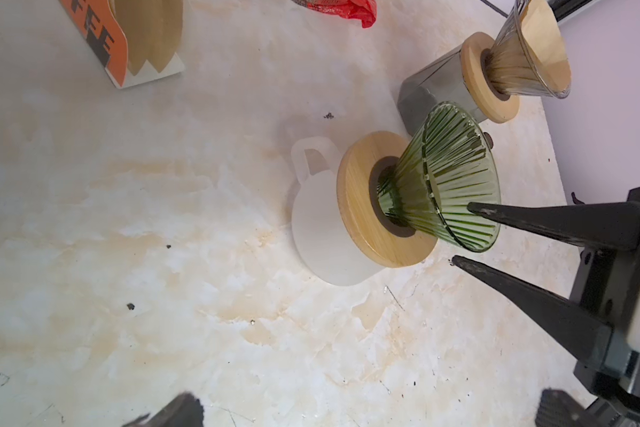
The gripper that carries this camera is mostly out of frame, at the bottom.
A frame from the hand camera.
Q: How would the gripper need to translate, in its own coordinates, for its tips to touch the round wooden disc near column 502, row 110? Answer in m. A rough figure will do.
A: right: 0.16, up: 0.00 and forward: 0.34
